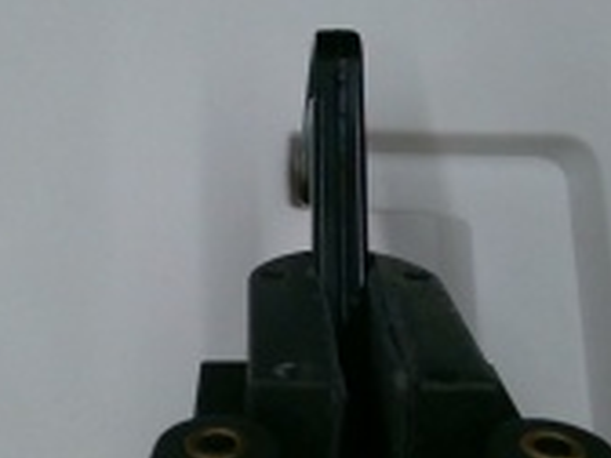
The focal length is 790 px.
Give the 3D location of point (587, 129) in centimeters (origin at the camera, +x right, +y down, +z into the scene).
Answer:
(6.0, -2.1, 17.3)

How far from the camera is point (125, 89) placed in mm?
169

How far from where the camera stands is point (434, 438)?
0.07m

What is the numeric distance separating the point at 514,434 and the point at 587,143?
114mm

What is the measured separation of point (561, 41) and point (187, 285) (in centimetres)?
9.9

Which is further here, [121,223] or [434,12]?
[434,12]

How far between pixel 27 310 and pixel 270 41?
7.8 centimetres

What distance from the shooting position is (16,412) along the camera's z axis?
13.9cm

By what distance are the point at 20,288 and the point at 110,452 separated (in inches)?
1.50

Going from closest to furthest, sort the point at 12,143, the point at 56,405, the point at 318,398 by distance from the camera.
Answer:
the point at 318,398
the point at 56,405
the point at 12,143

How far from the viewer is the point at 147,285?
154 mm

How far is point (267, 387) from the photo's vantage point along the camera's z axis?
7.5 cm

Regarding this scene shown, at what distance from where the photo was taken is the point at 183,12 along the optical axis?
0.18 meters

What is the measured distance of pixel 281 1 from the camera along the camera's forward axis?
0.18 meters

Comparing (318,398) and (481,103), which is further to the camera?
(481,103)

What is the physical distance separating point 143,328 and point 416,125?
7.2 centimetres

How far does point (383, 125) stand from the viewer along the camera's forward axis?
172 mm

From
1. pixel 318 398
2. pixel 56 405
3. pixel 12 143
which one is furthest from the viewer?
pixel 12 143

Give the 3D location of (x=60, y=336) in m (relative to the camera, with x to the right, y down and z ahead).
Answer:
(-0.047, 0.020, 0.147)

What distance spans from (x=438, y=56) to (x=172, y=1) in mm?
60

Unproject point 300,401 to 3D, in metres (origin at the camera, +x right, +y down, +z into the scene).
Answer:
(-0.001, 0.016, 0.075)

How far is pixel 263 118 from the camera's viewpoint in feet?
0.55

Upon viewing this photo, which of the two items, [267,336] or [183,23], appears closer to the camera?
[267,336]
